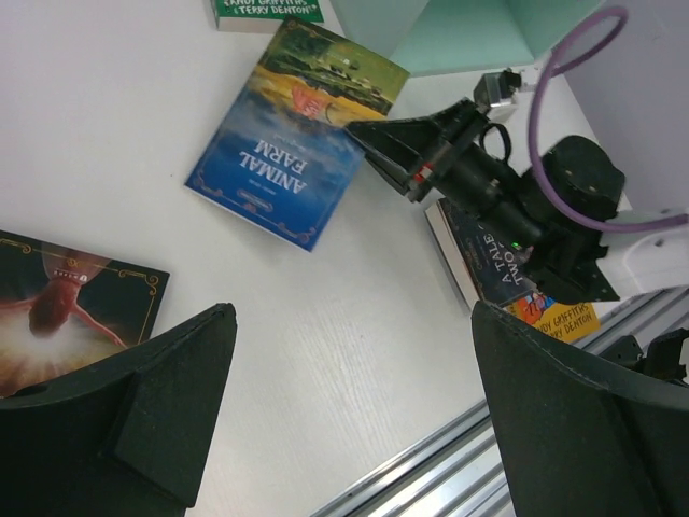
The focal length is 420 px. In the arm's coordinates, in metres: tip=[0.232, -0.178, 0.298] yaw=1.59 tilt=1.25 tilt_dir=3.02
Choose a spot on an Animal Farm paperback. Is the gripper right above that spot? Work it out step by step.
Animal Farm paperback: at (282, 162)
Going straight down, the gripper lands at: (237, 374)
Offset right in the image ≈ 0.014 m
Offset up in the image ≈ 0.194 m
Image right, in the arm's axes = (cos(yaw), sin(yaw)) = (cos(1.59), sin(1.59)) = (-0.019, 1.000)
Image up, in the arm's axes = (-sin(yaw), cos(yaw)) = (-1.000, -0.019)
Move = offset right × image right + offset up × image up = 0.014 × (-0.019, 1.000) + 0.194 × (-1.000, -0.019) = (-0.194, 0.010) m
Goal = tip + move = (0.232, -0.178) + (-0.194, 0.010) = (0.038, -0.168) m
Length of the move = √((-0.194)² + 0.010²) = 0.194 m
Lined up (within 0.02 m)? 0.194 ≥ 0.02, so no
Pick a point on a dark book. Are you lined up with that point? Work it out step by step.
Dark book: at (495, 264)
Going straight down, the gripper lands at: (237, 374)
Offset right in the image ≈ 0.284 m
Offset up in the image ≈ 0.134 m
Image right, in the arm's axes = (cos(yaw), sin(yaw)) = (cos(1.59), sin(1.59)) = (-0.019, 1.000)
Image up, in the arm's axes = (-sin(yaw), cos(yaw)) = (-1.000, -0.019)
Move = offset right × image right + offset up × image up = 0.284 × (-0.019, 1.000) + 0.134 × (-1.000, -0.019) = (-0.139, 0.281) m
Goal = tip + move = (0.232, -0.178) + (-0.139, 0.281) = (0.093, 0.103) m
Length of the move = √((-0.139)² + 0.281²) = 0.313 m
Lined up (within 0.02 m)? 0.313 ≥ 0.02, so no
